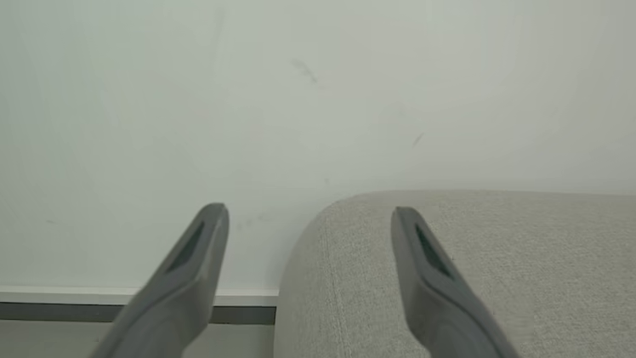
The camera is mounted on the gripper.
Question: Check which of the spot at column 542, row 343 and the spot at column 58, row 85 is farther from the camera.
Answer: spot at column 58, row 85

Question: Check which of the spot at column 374, row 337 and the spot at column 613, row 33 is farther from the camera.
Answer: spot at column 613, row 33

Question: From where this photo was taken, how far away is the spot at column 362, row 122? In mm, please. A rough figure will do. Digits only.
Answer: 549

Question: How far off is the spot at column 207, row 156 from whoever took this picture? In mm, please. A rough figure will do. Digits only.
Answer: 554

